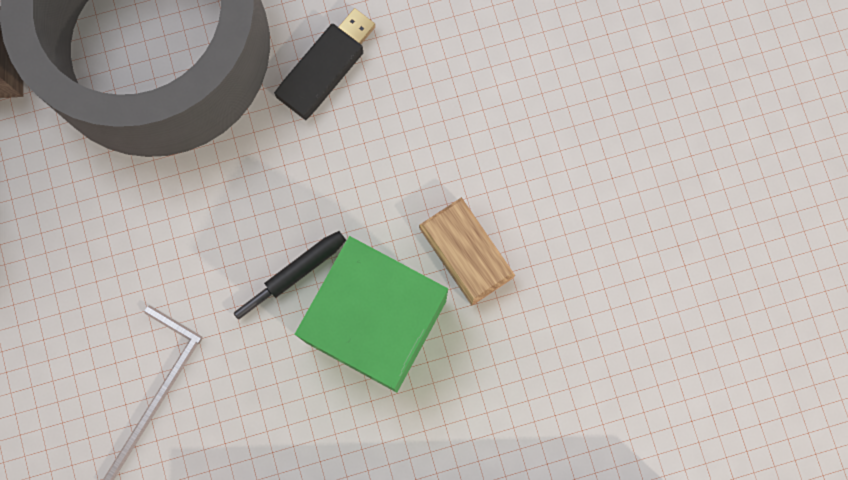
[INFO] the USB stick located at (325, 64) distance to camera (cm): 47.4
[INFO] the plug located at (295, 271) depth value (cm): 45.9
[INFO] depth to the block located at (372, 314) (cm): 42.0
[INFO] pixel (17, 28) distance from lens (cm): 43.6
